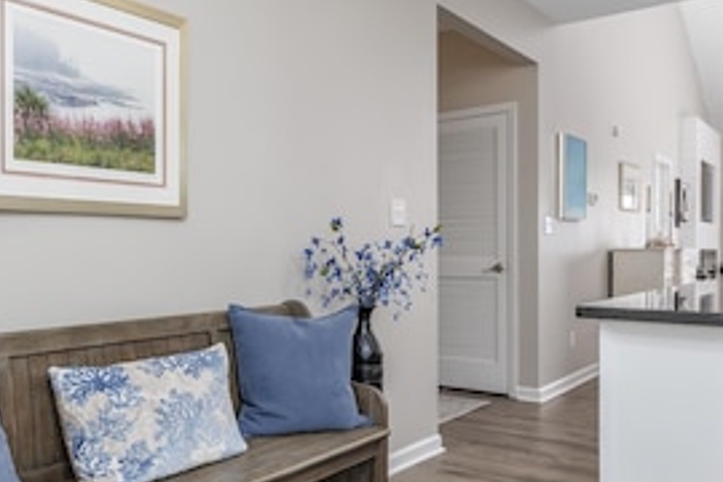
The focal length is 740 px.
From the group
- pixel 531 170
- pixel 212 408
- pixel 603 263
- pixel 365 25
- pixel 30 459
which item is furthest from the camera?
pixel 603 263

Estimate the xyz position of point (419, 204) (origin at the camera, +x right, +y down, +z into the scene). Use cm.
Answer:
(25, -16, 372)

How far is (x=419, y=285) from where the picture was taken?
12.1ft

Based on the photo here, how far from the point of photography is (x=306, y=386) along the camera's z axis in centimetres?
241

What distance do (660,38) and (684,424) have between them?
269 inches

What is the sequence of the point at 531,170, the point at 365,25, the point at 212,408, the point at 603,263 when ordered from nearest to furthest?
1. the point at 212,408
2. the point at 365,25
3. the point at 531,170
4. the point at 603,263

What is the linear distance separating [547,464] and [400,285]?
1147 millimetres

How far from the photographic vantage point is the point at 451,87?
5.52m

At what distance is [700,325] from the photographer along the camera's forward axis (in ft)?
5.87

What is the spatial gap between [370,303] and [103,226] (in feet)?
4.15

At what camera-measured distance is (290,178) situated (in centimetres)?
285

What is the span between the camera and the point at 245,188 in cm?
262

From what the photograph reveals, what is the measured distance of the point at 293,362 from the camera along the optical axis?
241cm

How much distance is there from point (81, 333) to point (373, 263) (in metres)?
1.58

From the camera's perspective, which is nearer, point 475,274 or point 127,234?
point 127,234

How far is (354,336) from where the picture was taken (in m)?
2.98

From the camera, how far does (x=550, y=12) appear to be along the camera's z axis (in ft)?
16.9

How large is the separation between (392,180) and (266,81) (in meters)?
0.96

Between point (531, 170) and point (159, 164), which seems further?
point (531, 170)

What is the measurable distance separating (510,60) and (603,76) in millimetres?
1643

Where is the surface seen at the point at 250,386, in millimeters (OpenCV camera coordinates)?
(-370, 479, 2360)

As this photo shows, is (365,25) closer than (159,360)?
No

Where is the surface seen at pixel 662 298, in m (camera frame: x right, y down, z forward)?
(0.76, 0.16, 2.09)
